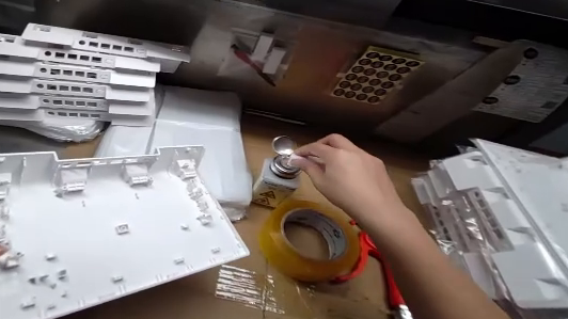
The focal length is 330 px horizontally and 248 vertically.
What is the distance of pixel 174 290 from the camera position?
396 millimetres

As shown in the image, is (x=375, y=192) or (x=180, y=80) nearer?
(x=375, y=192)

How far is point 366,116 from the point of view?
2.266ft

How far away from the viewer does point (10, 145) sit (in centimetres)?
43.4

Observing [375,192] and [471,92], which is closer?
[375,192]

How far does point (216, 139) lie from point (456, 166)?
33.6cm

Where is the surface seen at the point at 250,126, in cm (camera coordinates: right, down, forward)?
(-7.0, -9.1, 70.2)

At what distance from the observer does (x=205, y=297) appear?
1.335 feet

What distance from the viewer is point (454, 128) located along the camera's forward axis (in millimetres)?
717

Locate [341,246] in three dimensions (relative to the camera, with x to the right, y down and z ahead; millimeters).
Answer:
(65, 140, 486)

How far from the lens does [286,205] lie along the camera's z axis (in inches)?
19.31

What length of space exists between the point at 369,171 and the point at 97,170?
275mm

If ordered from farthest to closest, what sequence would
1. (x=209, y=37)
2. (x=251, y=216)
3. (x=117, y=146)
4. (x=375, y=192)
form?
(x=209, y=37), (x=251, y=216), (x=117, y=146), (x=375, y=192)

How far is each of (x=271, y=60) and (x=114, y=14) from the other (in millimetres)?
333

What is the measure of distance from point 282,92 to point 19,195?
48.3 cm

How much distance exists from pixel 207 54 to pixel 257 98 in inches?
5.76

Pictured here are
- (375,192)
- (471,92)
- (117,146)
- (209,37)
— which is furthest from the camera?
(471,92)

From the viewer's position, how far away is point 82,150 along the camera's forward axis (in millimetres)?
465

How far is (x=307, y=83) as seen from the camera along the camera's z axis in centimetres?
61.3

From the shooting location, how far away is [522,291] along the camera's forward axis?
432mm

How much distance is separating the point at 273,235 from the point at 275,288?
0.252 ft

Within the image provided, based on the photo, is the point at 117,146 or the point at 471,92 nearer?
the point at 117,146

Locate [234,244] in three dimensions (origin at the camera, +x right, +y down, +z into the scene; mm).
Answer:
(-51, 110, 357)
